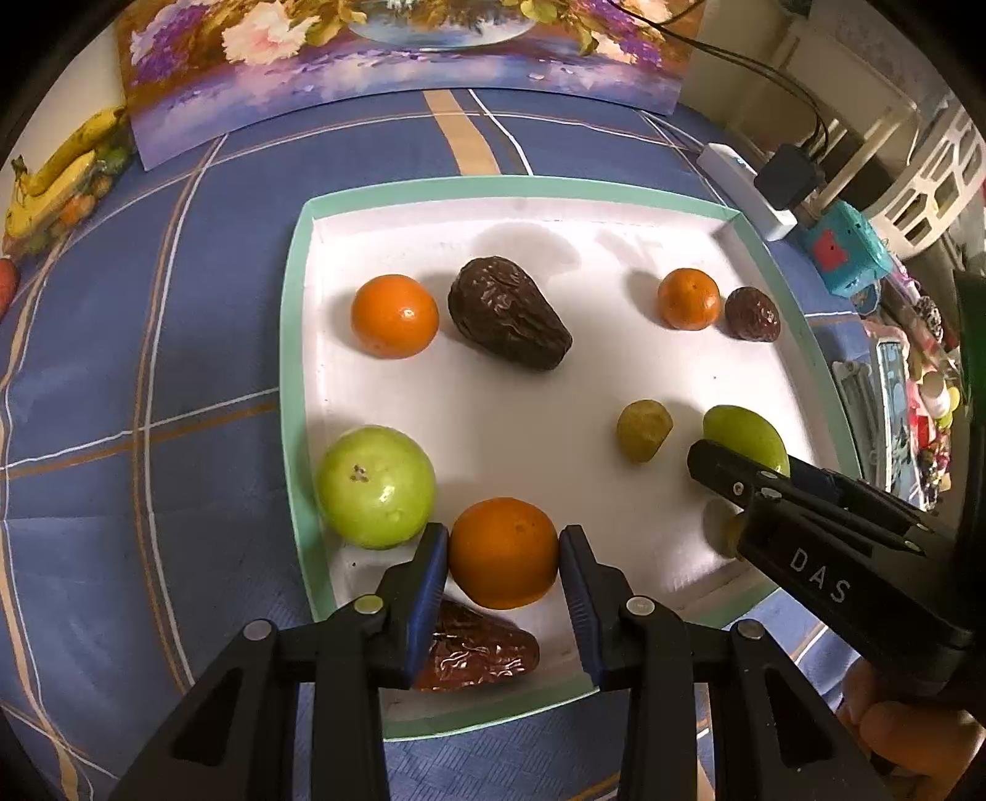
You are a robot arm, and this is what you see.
**Which lies at a shorter distance from the camera: the dark avocado or the brown fruit at (474, 653)?**
The brown fruit

**Grasp planning: width of the small yellow-green fruit at (644, 429)? In m, please.**
About 0.021 m

**checking depth order, the small yellow-green fruit at (644, 429) or the green apple nearer the camera?**
The green apple

